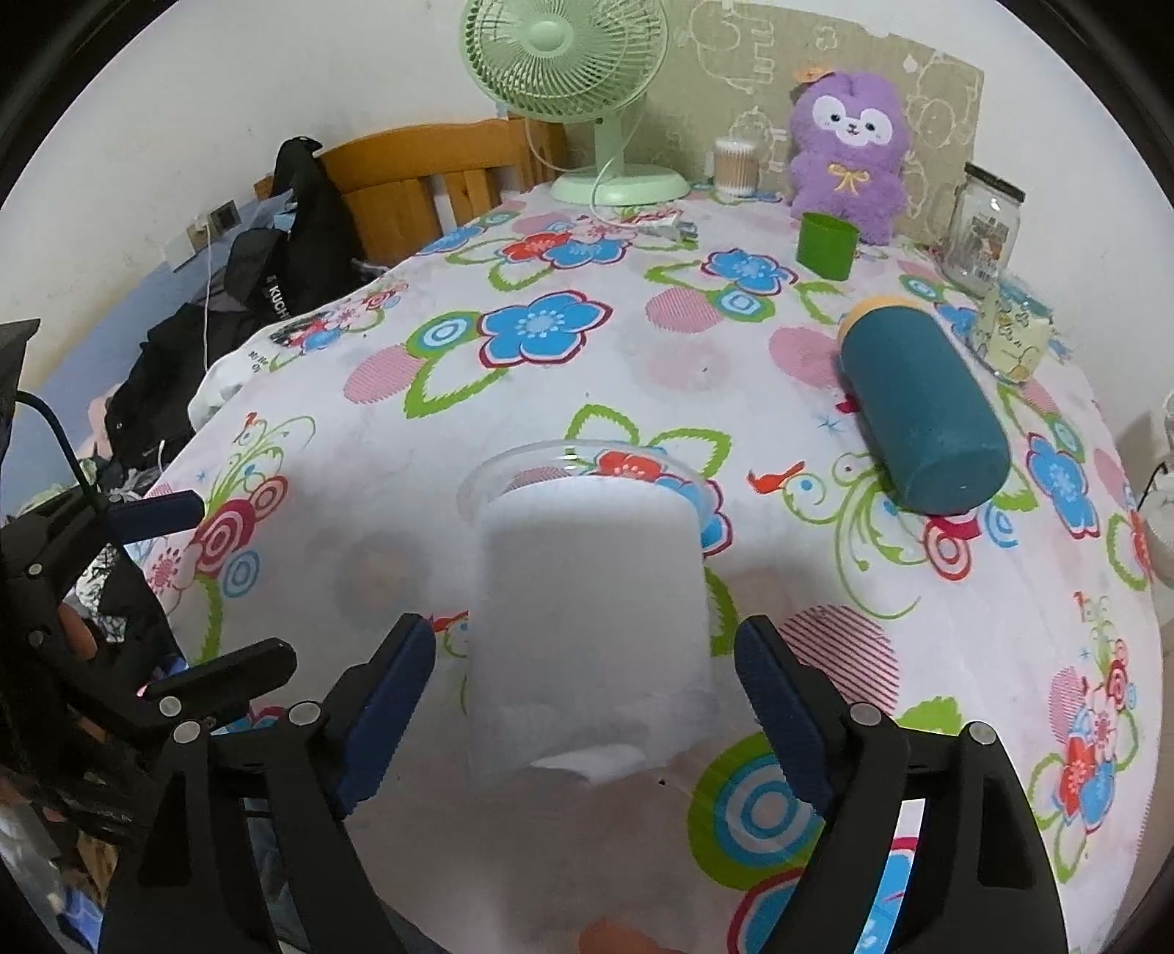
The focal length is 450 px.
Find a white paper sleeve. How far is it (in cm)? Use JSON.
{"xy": [588, 632], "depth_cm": 9.1}
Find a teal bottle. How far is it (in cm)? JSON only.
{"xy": [925, 419], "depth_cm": 14.6}
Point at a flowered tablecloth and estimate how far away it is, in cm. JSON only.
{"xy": [588, 382], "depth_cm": 23.6}
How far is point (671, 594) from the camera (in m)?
0.099
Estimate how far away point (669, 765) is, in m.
0.124
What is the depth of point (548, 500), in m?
0.105
